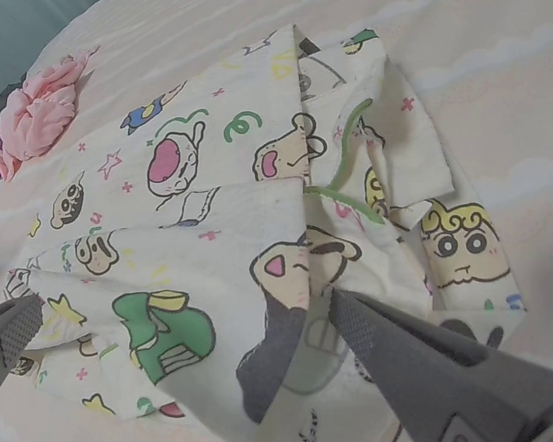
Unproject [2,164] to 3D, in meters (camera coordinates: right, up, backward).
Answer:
(-0.479, 0.078, -0.394)

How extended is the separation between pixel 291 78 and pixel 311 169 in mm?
51

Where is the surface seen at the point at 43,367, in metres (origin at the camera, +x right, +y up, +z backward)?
(-0.149, -0.112, -0.168)

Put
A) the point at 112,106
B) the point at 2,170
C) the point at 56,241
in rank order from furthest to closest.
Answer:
the point at 2,170 > the point at 112,106 > the point at 56,241

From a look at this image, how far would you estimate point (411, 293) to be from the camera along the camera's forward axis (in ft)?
0.361

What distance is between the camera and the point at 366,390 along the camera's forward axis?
0.369ft

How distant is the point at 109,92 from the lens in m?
0.352

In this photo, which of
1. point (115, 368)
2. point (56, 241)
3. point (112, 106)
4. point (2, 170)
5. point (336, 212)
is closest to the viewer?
point (336, 212)

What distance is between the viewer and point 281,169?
0.145m

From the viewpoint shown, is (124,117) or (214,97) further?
(124,117)

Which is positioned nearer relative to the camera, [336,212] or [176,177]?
[336,212]

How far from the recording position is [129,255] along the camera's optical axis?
0.135 m

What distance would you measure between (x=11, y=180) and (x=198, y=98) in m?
0.450

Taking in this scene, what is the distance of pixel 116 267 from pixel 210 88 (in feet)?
0.381

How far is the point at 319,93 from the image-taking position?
0.489 ft

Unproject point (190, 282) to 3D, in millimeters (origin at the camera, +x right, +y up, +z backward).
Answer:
(-32, -24, -116)

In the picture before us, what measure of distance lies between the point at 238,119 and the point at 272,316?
0.104 metres

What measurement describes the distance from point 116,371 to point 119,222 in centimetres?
9.0

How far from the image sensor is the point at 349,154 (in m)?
0.131

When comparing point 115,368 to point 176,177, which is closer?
point 115,368

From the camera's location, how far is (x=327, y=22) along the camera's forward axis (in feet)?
0.738

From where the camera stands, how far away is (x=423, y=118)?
144 mm

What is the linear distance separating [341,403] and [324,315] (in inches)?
1.33
